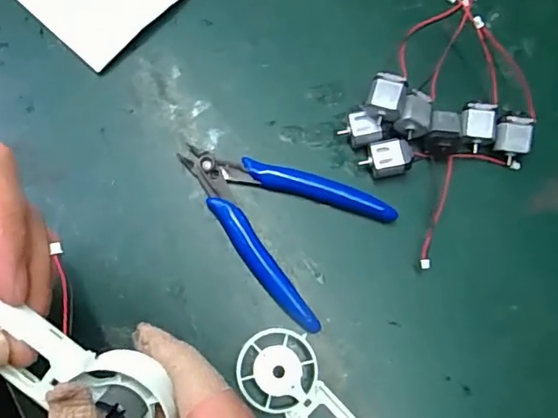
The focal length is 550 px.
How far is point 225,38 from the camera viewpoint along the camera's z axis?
0.332m

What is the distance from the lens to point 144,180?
30.8 cm

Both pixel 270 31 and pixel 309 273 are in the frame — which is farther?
pixel 270 31

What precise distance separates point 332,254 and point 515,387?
11.7 centimetres

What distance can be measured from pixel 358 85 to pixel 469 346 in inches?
6.28

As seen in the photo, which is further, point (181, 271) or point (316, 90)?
point (316, 90)

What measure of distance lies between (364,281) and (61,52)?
0.221m

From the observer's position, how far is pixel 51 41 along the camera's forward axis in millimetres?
325

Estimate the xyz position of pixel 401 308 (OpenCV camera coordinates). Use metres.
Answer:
(0.066, 0.054, 0.296)

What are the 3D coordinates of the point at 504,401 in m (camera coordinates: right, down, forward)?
(0.116, 0.100, 0.285)

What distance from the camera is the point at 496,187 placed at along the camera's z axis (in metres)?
0.314

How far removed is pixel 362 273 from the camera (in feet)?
0.992

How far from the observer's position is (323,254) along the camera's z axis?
0.999 feet

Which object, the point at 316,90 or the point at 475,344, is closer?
the point at 475,344

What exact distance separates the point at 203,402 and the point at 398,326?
142mm

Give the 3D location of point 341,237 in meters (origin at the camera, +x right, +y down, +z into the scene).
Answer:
(0.035, 0.016, 0.307)

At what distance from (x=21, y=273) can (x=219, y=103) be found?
0.170 metres

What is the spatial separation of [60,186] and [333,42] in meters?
0.182

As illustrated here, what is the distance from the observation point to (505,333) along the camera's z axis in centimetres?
29.5

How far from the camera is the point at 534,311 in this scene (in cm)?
29.9

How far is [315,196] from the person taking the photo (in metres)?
0.305
